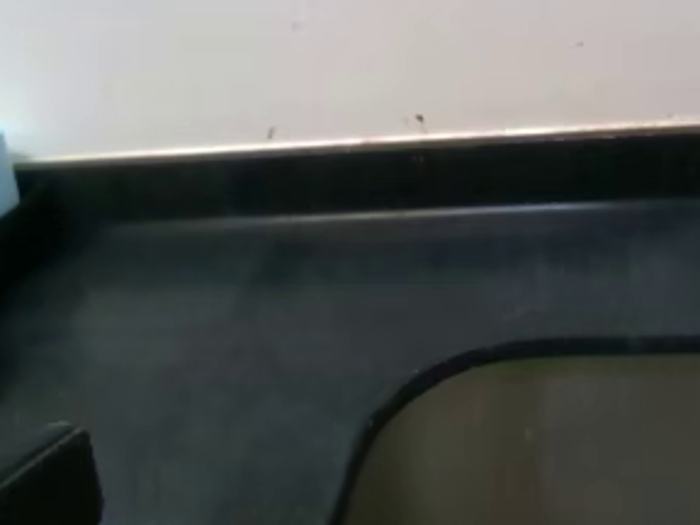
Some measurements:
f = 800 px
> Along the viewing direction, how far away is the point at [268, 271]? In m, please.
Around 0.485 m
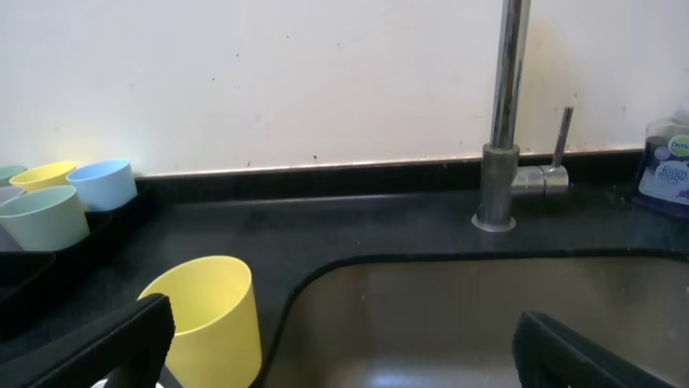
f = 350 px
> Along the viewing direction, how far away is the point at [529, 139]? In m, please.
Around 0.465 m
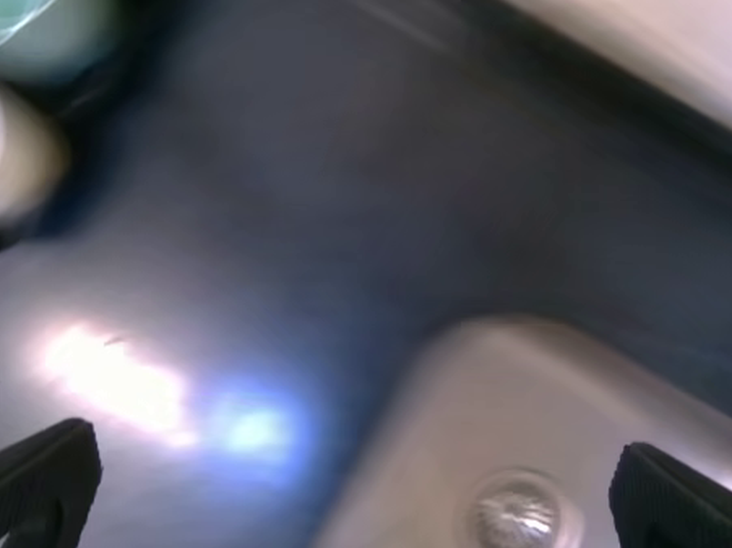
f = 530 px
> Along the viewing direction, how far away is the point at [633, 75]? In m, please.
Around 0.284 m
